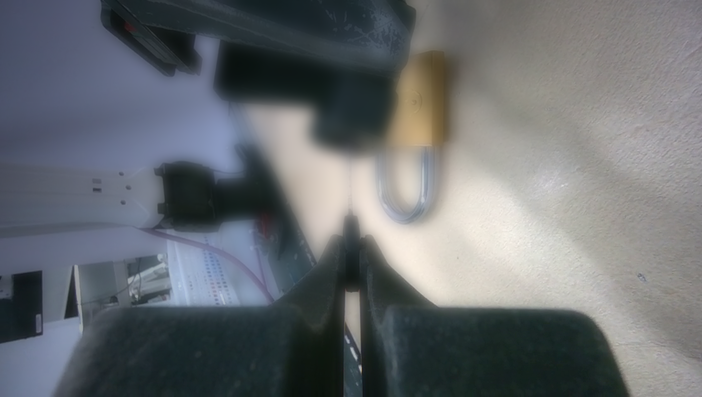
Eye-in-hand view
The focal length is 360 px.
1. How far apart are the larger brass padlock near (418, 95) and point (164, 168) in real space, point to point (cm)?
35.8 centimetres
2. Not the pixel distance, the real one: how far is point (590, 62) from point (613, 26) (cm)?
1.3 centimetres
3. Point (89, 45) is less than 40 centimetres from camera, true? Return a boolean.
false
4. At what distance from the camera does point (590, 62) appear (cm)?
13.2 centimetres
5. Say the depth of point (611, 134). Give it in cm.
12.9 centimetres
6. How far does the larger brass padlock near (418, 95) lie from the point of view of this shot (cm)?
19.7 centimetres
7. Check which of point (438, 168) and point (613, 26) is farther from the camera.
point (438, 168)
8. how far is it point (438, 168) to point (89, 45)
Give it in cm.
62.9 centimetres
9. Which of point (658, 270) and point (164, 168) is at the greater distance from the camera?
point (164, 168)
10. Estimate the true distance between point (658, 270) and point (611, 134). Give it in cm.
4.9 centimetres
